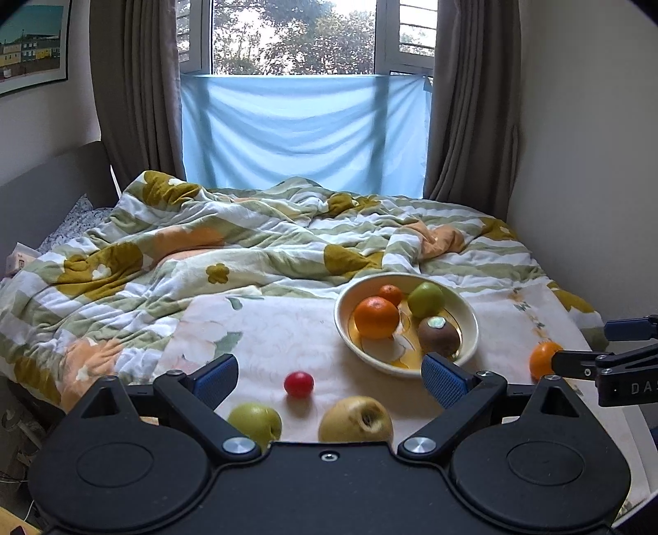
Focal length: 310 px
**Question:** For a two-finger grasp, how wide is the red fruit at x=298, y=383? Answer in a sentence.
**Answer:** Side to side, the width of the red fruit at x=298, y=383 is about 32 mm.

**Question:** Is the striped quilt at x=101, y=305 nearer to the camera than the bowl, or the other way round? Answer in a sentence.
**Answer:** In the comparison between the bowl and the striped quilt, the closer to the camera is the bowl.

**Question:** which of the blue sheet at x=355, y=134 and the green apple at x=426, y=301 does the camera see from farther away
Answer in a sentence.
**Answer:** Of the blue sheet and the green apple at x=426, y=301, the more remote from the camera is the blue sheet.

**Question:** How far does the striped quilt at x=101, y=305 sit from the red fruit at x=298, y=383? Answer in a sentence.
**Answer:** A string stretched from the red fruit at x=298, y=383 to the striped quilt at x=101, y=305 would measure 702 mm.

